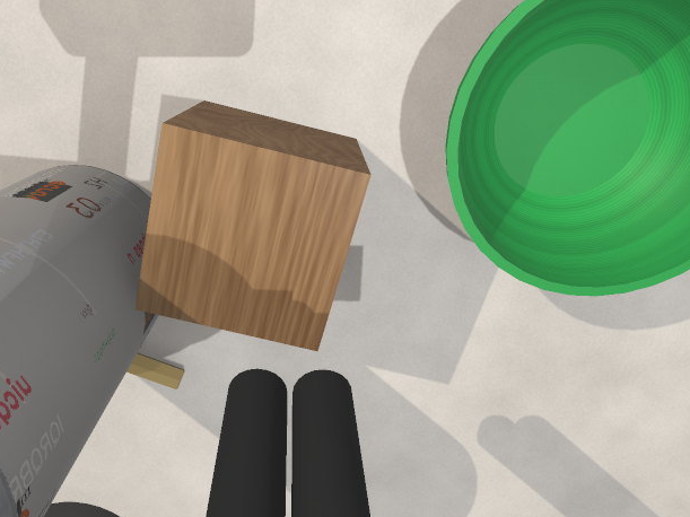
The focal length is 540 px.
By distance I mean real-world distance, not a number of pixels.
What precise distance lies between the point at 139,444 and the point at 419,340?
5.05 inches

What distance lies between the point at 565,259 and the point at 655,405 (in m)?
0.10

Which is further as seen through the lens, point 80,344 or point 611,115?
point 611,115

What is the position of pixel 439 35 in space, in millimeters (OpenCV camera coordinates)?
(29, -70, 171)

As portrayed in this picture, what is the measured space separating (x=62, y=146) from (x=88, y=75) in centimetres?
2.7

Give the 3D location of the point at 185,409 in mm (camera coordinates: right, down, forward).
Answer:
(-67, 63, 220)

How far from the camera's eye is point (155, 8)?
0.533ft

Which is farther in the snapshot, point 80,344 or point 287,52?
point 287,52

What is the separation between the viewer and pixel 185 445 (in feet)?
0.75

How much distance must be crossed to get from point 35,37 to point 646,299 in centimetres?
23.2

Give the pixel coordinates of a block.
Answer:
(250, 224)

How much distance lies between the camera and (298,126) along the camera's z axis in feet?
0.57

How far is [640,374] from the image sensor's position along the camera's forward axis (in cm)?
22.3

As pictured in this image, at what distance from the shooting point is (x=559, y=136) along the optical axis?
0.594 feet

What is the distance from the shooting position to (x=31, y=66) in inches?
6.55

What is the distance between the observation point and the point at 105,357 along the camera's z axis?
12.3 centimetres

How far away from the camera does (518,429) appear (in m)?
0.23

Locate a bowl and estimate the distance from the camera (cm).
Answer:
(616, 132), 18.2 cm
